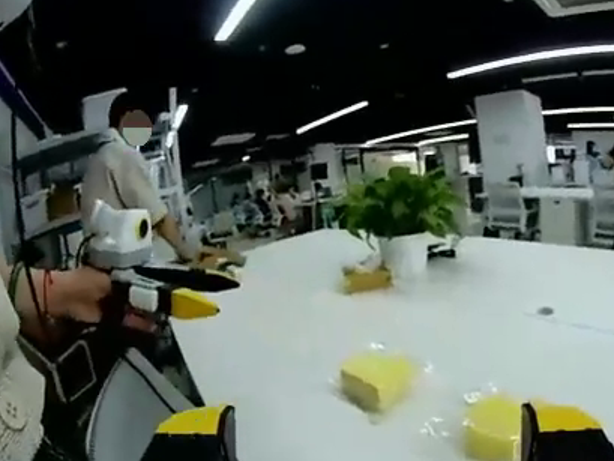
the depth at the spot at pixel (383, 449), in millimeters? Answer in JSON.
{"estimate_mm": 295}
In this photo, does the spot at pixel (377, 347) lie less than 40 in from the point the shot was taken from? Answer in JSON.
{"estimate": true}
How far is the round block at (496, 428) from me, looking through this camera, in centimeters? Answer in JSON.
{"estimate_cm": 23.4}
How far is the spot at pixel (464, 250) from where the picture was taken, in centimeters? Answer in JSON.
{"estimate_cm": 107.1}
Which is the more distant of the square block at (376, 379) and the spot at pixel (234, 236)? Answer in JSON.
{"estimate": "spot at pixel (234, 236)"}
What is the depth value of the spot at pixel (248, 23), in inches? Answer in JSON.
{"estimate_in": 105.4}
